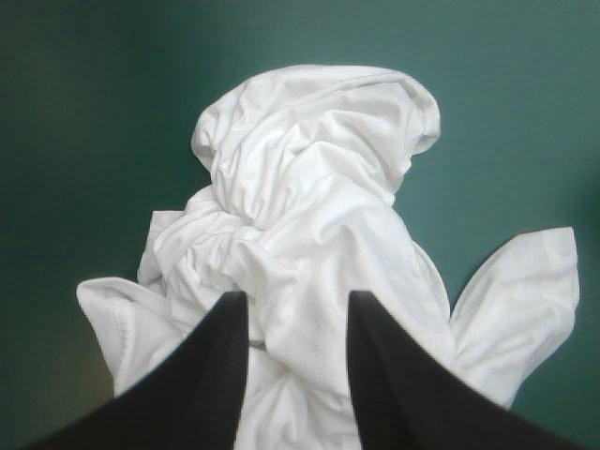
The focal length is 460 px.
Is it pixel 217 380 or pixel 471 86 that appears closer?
pixel 217 380

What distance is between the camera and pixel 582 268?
0.324 meters

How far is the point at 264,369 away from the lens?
27.4 cm

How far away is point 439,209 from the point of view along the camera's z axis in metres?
0.331

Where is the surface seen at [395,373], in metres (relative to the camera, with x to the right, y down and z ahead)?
(0.017, 0.029, 0.079)

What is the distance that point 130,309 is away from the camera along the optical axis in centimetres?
29.7

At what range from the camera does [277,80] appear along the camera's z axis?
33.9 cm

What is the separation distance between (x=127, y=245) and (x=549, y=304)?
0.298 m

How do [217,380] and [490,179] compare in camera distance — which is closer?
[217,380]

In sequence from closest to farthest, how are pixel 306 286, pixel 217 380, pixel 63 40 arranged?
pixel 217 380 < pixel 306 286 < pixel 63 40

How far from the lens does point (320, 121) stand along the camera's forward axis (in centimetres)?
33.0

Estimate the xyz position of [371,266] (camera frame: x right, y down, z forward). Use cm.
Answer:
(4.1, 3.6, 25.4)

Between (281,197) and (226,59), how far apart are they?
0.412 ft

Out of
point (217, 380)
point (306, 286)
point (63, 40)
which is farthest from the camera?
point (63, 40)

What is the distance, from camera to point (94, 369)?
0.326 metres

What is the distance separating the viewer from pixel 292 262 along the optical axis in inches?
10.50

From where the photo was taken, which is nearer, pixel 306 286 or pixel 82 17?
pixel 306 286

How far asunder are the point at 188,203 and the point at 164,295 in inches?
2.53

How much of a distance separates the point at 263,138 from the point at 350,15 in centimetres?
12.1

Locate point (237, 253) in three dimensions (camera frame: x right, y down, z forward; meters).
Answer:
(-0.034, 0.030, 0.269)

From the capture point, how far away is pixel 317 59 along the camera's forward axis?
0.349m

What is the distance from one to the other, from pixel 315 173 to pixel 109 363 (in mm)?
177

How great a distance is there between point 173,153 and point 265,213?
0.094 m
